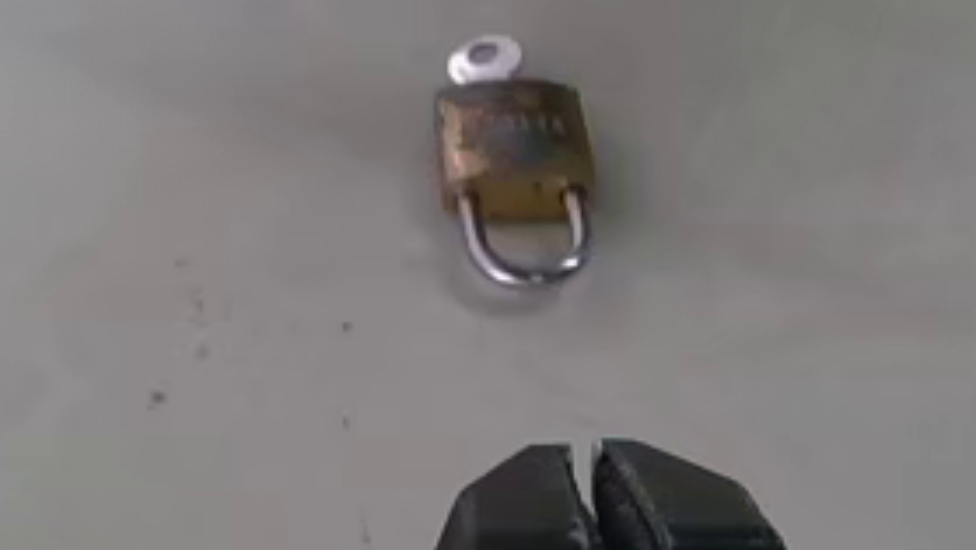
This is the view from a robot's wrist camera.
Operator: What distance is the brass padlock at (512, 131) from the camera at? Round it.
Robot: ~9 in.
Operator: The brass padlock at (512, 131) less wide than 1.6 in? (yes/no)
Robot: Yes.
